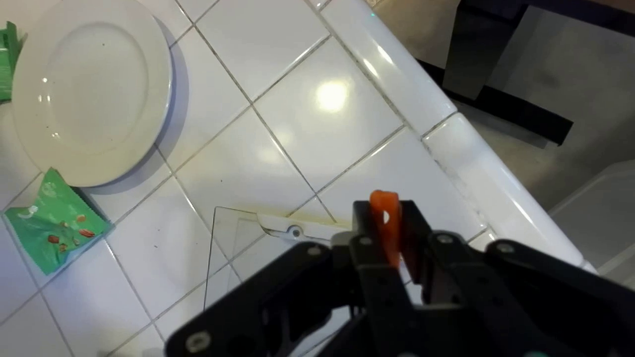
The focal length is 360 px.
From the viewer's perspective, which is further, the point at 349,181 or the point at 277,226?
the point at 349,181

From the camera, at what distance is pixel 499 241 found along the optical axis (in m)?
0.124

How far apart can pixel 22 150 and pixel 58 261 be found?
145 millimetres

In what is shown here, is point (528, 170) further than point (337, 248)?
Yes

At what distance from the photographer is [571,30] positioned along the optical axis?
1.162 meters

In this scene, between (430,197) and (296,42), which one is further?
(296,42)

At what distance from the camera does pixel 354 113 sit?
0.337 meters

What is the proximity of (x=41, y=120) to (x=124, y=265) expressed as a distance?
0.188 m

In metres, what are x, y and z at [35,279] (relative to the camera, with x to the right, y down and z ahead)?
(-0.329, 0.114, 0.420)

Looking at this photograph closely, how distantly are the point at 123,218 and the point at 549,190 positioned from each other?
4.018 feet

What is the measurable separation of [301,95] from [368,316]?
0.291 metres

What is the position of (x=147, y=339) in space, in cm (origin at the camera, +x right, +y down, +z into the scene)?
(-18.0, 16.6, 38.0)

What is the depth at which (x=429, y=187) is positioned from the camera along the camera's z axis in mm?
318

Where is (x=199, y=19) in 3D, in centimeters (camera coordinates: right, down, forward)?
(-12.8, -17.1, 38.4)

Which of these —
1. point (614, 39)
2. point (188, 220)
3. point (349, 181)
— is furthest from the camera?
point (614, 39)

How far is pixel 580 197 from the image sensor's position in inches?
38.36

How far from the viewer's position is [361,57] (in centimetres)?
33.7

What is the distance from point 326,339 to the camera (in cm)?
33.4

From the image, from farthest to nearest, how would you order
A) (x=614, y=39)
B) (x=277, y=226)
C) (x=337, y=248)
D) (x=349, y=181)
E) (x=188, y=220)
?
1. (x=614, y=39)
2. (x=188, y=220)
3. (x=349, y=181)
4. (x=277, y=226)
5. (x=337, y=248)

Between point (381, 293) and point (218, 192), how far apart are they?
0.983 feet

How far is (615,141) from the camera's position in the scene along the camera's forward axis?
111.9cm

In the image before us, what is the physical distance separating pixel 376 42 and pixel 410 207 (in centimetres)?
22.4

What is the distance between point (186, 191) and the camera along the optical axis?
376 millimetres
